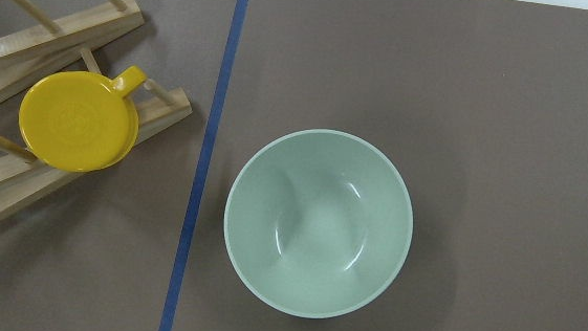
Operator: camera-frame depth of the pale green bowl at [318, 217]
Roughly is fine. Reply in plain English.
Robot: The range from the camera to the pale green bowl at [318, 217] is 0.39 meters.
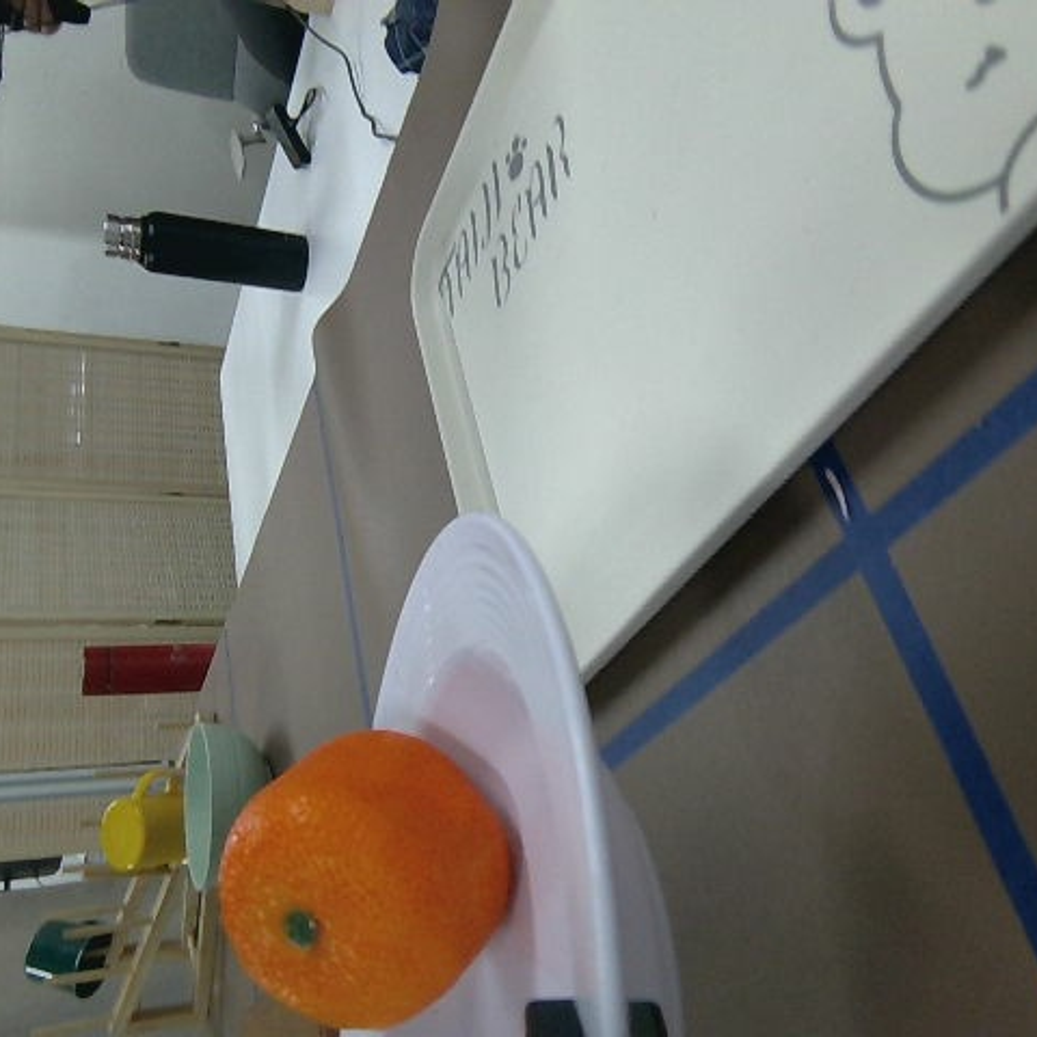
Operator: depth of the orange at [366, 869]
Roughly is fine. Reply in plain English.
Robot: The range from the camera to the orange at [366, 869] is 0.20 meters.
